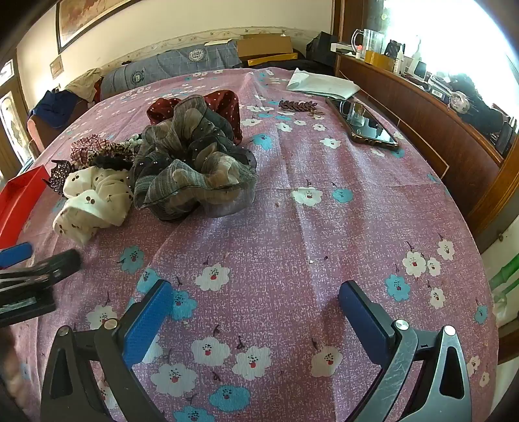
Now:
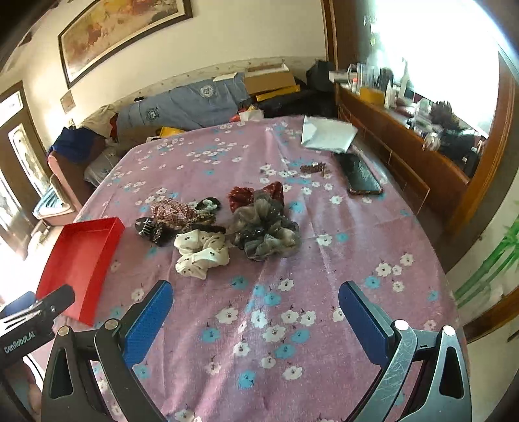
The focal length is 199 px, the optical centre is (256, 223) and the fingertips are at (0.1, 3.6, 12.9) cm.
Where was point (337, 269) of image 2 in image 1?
[330, 255]
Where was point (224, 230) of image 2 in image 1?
[131, 166]
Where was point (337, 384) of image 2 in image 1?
out of view
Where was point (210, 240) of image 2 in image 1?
[104, 182]
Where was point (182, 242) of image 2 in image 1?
[68, 184]
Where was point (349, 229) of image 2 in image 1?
[354, 183]
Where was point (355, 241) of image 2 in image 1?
[364, 205]
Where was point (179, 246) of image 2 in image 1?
[64, 191]
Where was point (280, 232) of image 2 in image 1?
[210, 162]
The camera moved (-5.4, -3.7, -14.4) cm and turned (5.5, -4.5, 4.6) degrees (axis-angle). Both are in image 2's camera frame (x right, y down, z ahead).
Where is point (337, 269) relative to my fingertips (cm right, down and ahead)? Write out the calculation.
Match in image 1: (330, 255)
Lens distortion: too large to triangulate
Depth by eye ≈ 26.2 cm
Right of the camera ≈ 11.5 cm
Down from the camera ≈ 6.5 cm
Offset = (right, down, depth) − fingertips = (11.5, 6.5, 26.2) − (0.1, 3.6, 12.9) = (11.4, 2.9, 13.3) cm
Would the fingertips close on that exact spot? no
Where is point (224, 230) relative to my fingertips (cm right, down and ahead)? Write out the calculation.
Match in image 1: (131, 166)
Lens distortion: too large to triangulate
Depth by eye ≈ 30.6 cm
Right of the camera = (x − centre x) × depth / focal length = (224 − 256) × 30.6 / 199 = -4.9 cm
Down from the camera = (y − centre y) × depth / focal length = (230 − 223) × 30.6 / 199 = 1.1 cm
Offset = (right, down, depth) − fingertips = (-4.9, 1.1, 30.6) − (0.1, 3.6, 12.9) = (-5.0, -2.5, 17.7) cm
Would the fingertips close on that exact spot? no
